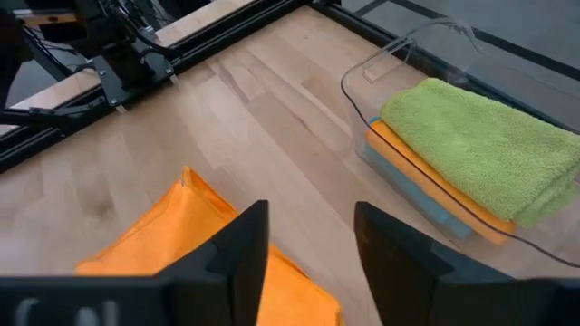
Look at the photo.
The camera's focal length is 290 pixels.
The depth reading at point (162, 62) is 53 cm.
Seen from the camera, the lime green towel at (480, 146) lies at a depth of 26 cm.
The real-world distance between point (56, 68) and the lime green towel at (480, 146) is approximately 182 cm.
